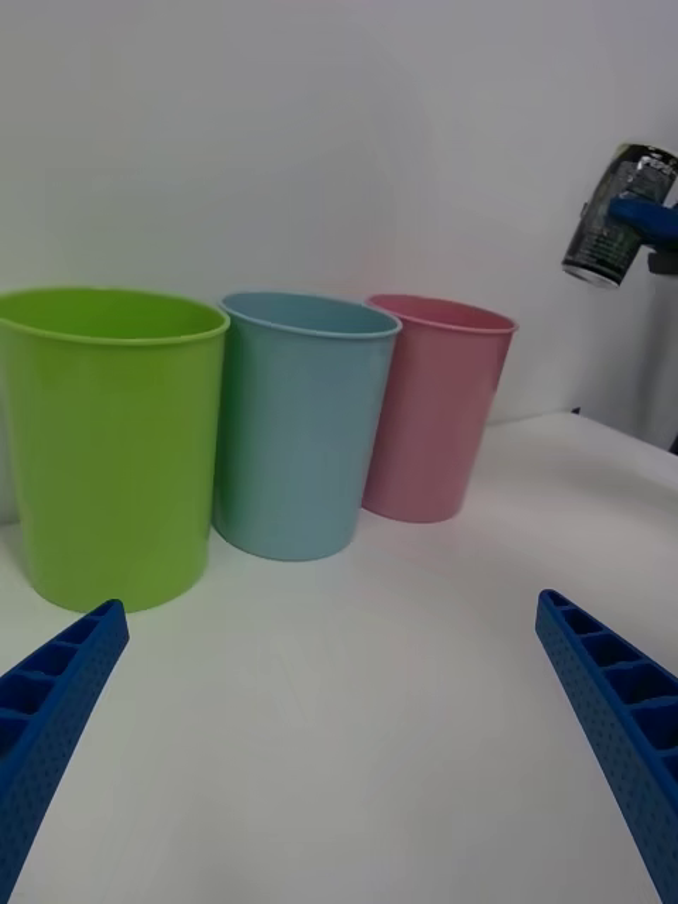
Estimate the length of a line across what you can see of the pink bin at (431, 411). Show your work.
Real size ≈ 26.0 cm
Edges: (435, 521), (441, 299)
Apparent size = √((441 - 435)² + (521 - 299)²) = 222 px
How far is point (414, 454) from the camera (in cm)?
58.3
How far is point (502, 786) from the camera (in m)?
0.343
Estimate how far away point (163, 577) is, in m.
0.437
